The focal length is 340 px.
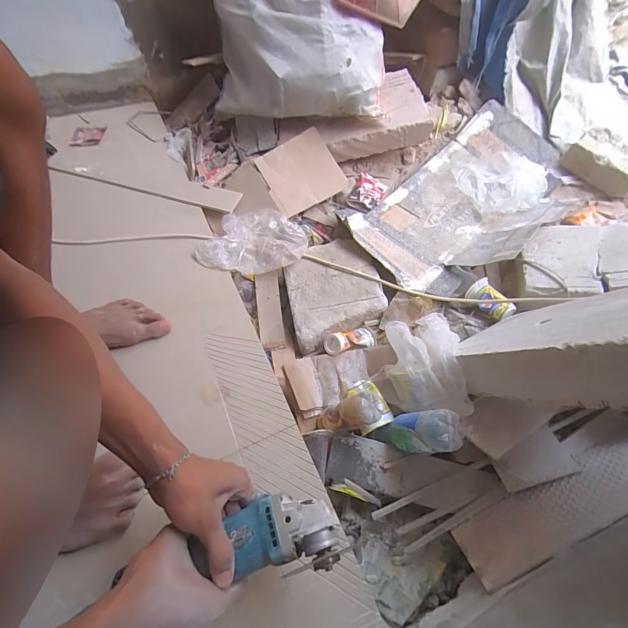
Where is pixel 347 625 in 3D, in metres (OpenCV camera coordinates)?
(0.043, 0.396, 0.428)

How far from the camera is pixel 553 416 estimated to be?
0.542 metres

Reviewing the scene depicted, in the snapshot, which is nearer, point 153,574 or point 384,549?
point 153,574

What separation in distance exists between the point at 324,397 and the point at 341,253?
330mm

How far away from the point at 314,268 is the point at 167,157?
58.1 cm

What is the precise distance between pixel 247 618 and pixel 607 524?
460 mm

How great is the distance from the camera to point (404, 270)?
2.533 ft

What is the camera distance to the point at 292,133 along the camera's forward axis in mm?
919

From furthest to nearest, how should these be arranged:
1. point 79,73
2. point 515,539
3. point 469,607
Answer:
point 79,73
point 515,539
point 469,607

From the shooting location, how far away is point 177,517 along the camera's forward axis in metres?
0.348

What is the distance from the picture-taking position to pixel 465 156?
970 mm

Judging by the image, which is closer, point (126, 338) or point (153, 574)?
point (153, 574)

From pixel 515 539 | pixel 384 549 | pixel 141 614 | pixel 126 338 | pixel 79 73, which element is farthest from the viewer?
pixel 79 73

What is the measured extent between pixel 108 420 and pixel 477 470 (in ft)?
1.746

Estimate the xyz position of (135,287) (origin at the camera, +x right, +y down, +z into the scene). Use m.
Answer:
(-0.405, -0.061, 0.763)

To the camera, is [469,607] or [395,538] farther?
[395,538]

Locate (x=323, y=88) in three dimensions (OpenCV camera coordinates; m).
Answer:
(0.023, -0.544, 0.811)

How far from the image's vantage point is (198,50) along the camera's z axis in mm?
1033

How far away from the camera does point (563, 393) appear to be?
37.6 cm

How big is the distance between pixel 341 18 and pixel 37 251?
82.1 cm

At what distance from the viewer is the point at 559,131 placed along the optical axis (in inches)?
39.13

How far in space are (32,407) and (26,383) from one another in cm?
2.4

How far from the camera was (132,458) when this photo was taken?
1.167ft
